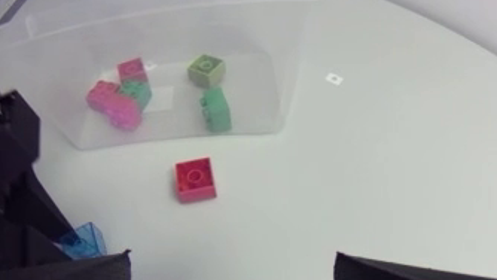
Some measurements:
Input: To give the blue brick @ (84, 240) more sideways clearance from the red brick @ (195, 180), which way should the blue brick @ (84, 240) be slid in the image, left or right?
Output: Left
Input: Which way should the wrist camera pan, left or right, to bring the blue brick @ (84, 240) to the middle of the image?
Output: Left
